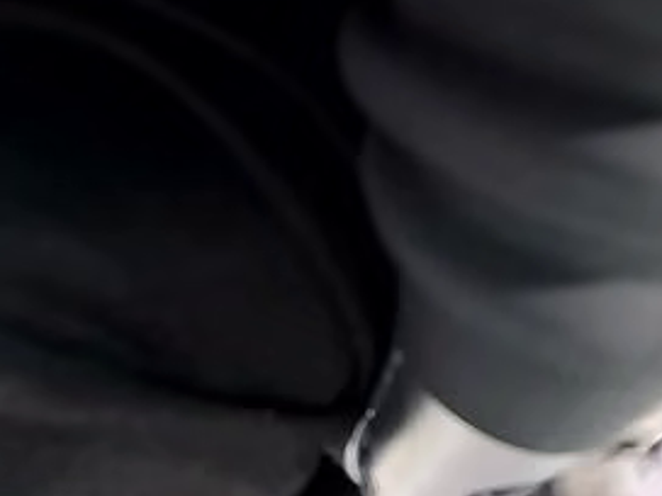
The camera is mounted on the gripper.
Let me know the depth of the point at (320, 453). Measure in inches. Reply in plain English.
The point at (320, 453) lies at roughly 4.9 inches from the camera.
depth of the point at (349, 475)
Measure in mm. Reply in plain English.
The point at (349, 475) is at a depth of 129 millimetres.
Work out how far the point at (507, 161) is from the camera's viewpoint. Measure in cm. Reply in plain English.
The distance between the lens and the point at (507, 161) is 8.7 centimetres.
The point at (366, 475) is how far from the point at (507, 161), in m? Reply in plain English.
The actual distance between the point at (507, 161) and the point at (366, 475) is close to 0.062 metres.
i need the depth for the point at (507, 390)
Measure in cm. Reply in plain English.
The depth of the point at (507, 390) is 10.6 centimetres.
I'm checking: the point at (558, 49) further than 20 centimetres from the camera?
no
